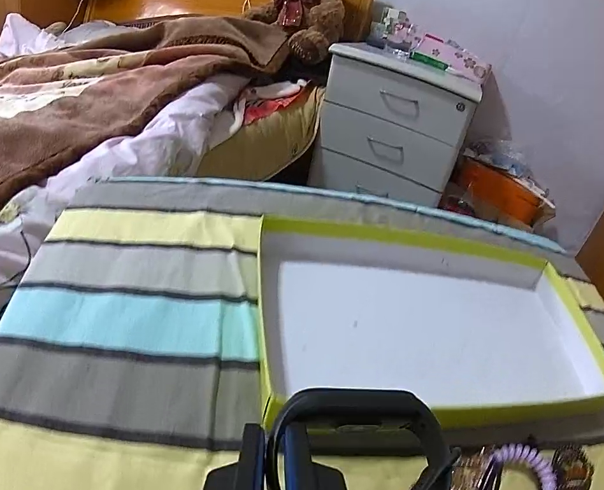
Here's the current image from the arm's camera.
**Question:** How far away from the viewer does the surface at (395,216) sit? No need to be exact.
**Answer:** 0.38 meters

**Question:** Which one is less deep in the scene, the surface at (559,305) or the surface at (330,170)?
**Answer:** the surface at (559,305)

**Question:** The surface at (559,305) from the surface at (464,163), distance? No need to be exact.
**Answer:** 0.98 meters

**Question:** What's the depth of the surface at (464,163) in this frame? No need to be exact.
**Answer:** 1.18 meters

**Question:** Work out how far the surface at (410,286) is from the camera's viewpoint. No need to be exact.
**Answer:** 0.29 meters

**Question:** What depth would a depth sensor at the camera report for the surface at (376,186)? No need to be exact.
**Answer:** 1.09 meters

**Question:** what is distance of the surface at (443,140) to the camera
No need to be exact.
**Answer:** 0.94 meters

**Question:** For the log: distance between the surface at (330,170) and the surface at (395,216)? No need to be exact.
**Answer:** 0.76 meters

